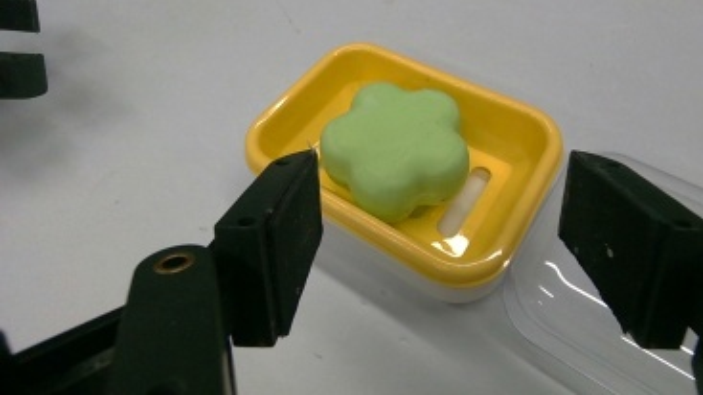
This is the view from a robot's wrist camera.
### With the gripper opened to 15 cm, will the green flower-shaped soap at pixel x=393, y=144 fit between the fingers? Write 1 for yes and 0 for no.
1

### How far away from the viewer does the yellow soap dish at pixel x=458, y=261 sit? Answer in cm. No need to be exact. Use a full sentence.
The estimated depth of the yellow soap dish at pixel x=458, y=261 from the camera is 15 cm.

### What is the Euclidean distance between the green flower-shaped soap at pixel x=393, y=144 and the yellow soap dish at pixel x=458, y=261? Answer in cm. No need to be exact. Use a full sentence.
The distance separating the green flower-shaped soap at pixel x=393, y=144 and the yellow soap dish at pixel x=458, y=261 is roughly 5 cm.

